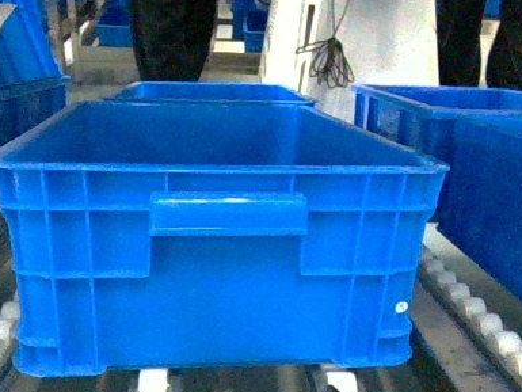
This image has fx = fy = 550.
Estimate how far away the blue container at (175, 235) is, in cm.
39.2
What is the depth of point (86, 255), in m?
0.378
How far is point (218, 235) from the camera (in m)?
0.363
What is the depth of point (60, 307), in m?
0.391
